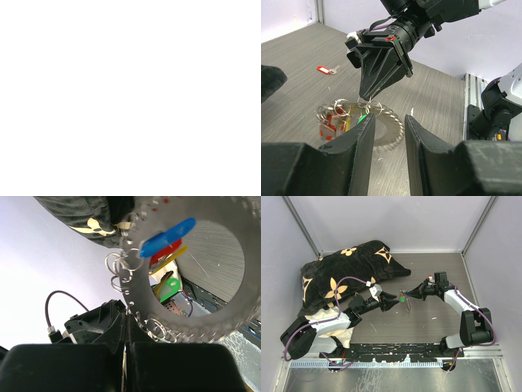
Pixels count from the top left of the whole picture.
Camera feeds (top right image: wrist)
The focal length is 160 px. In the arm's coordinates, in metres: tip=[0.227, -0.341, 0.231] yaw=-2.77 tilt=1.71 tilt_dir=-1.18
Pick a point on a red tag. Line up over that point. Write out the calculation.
Red tag: pixel (326, 69)
Where the gripper would land: (368, 193)
Offset right in the image ≈ -0.172 m
Offset up in the image ≈ 0.338 m
Image right, in the arm's axes = (cos(yaw), sin(yaw)) = (cos(-2.77), sin(-2.77)) = (-0.932, -0.363)
Image up, in the arm's axes = (-sin(yaw), cos(yaw)) = (0.363, -0.932)
Move = offset right * image right + offset up * image up = -0.172 * (-0.932, -0.363) + 0.338 * (0.363, -0.932) = (0.283, -0.253) m
New position = tip + move = (0.227, -0.341) + (0.283, -0.253) = (0.510, -0.594) m
Length of the move = sqrt(0.283^2 + (-0.253)^2) = 0.380 m
Lined up before moving (within 0.02 m)? 0.380 >= 0.02, so no
